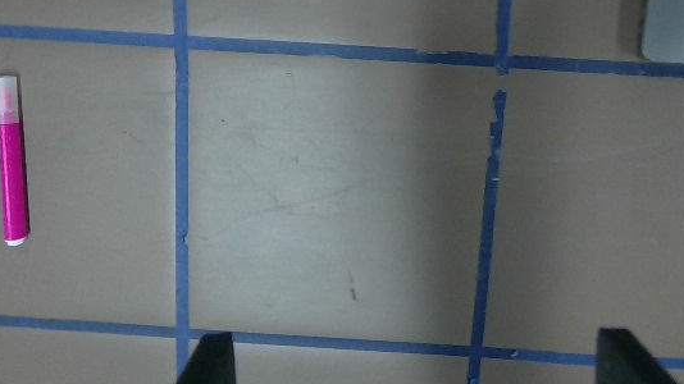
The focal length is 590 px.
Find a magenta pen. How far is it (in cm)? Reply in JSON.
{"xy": [5, 86], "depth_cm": 42.9}
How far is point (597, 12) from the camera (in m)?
0.417
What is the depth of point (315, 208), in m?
0.450
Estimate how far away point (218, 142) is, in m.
0.440
